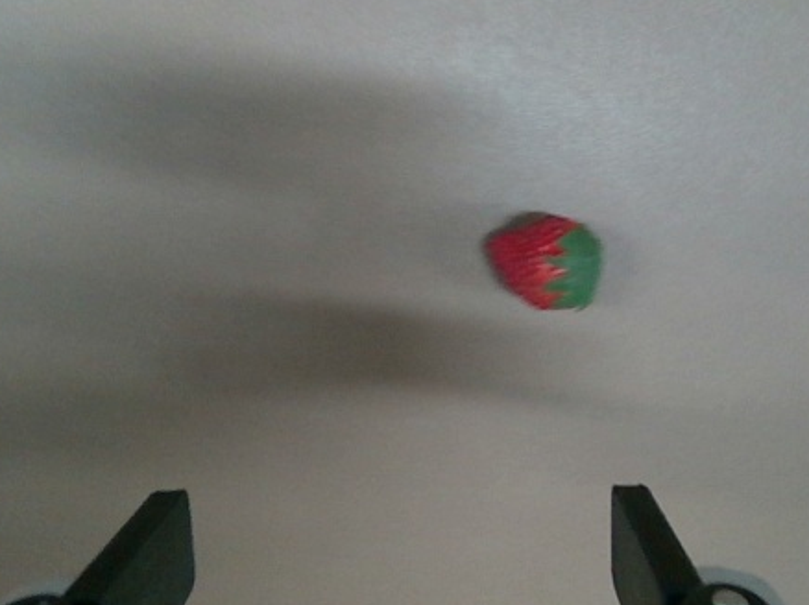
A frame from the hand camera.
the small red strawberry seen at 545,255 width across: 3.6 cm
